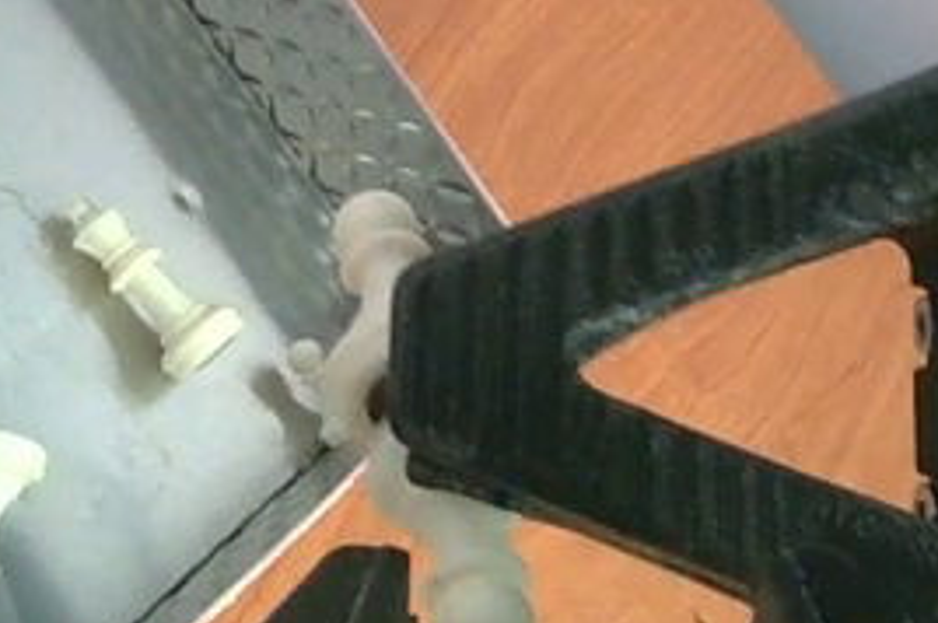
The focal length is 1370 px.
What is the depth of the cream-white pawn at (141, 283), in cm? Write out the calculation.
Physical span ≈ 4.3 cm
Endpoints: (71, 213), (215, 356)
Span in pixels = sqrt((215 - 71)^2 + (356 - 213)^2) = 203 px
Distance = focal length * physical span / span in pixels = 1370 * 4.3 / 203 = 29.0 cm
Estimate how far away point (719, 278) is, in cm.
11.0
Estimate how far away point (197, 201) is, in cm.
32.3
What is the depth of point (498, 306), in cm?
11.0
